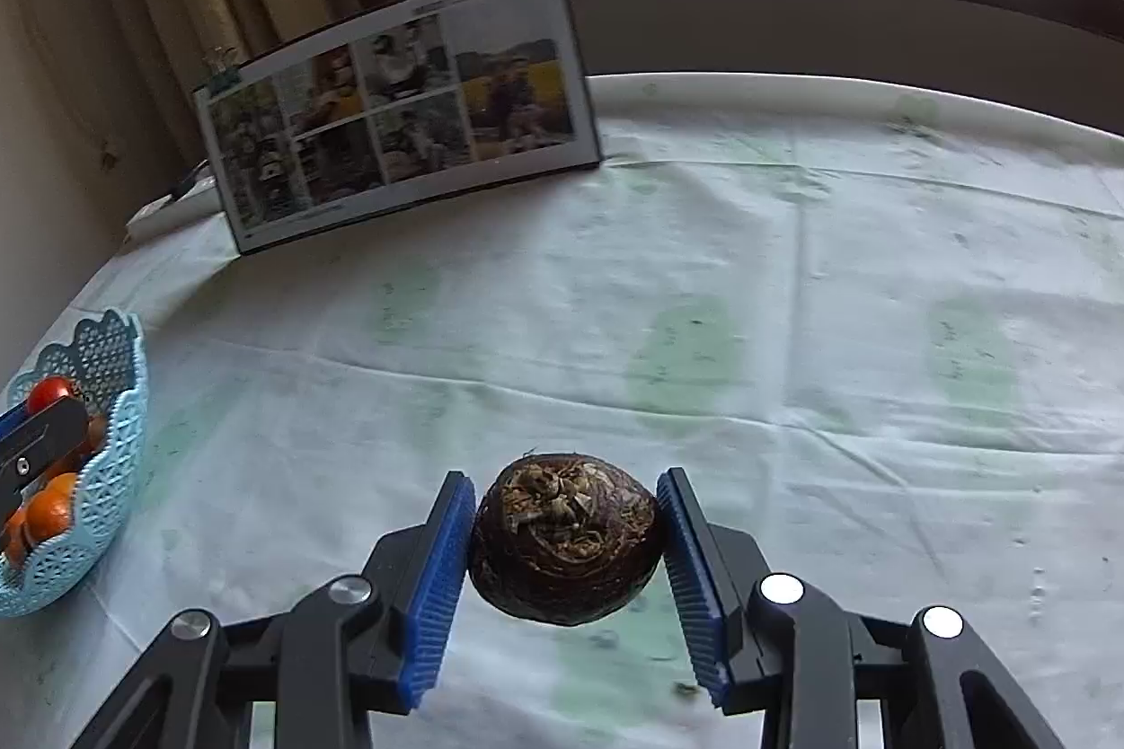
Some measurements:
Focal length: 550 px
Query: would the brown rough-skinned fruit at pixel (563, 538) be more than 0.02 m across
1) No
2) Yes
Result: 2)
Query: the table at pixel (886, 289) vs the brown rough-skinned fruit at pixel (563, 538), which is further away
1) the table
2) the brown rough-skinned fruit
Result: 1)
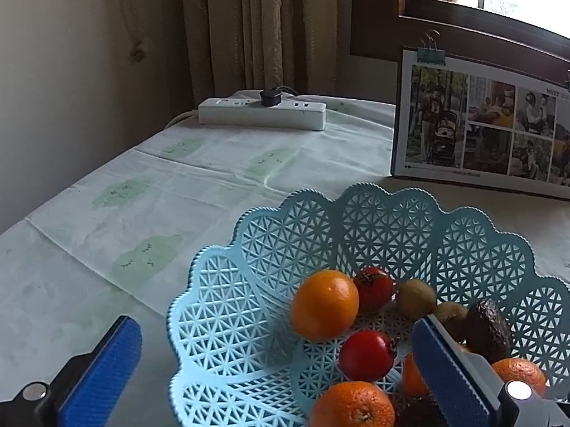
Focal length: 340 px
Query: the white power strip at pixel (264, 113) vs the large orange at pixel (325, 305), which is further away
1) the large orange
2) the white power strip
Result: 2)
